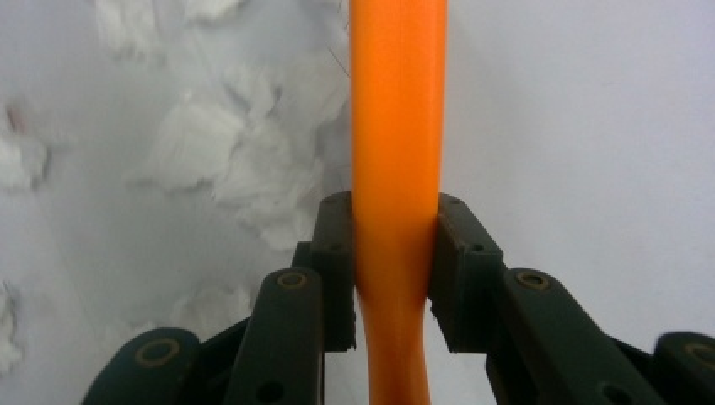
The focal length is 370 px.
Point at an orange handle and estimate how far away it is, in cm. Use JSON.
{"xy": [395, 26], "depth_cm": 7.8}
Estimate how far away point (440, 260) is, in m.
0.087
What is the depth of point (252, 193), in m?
0.173
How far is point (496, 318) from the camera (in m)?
0.075
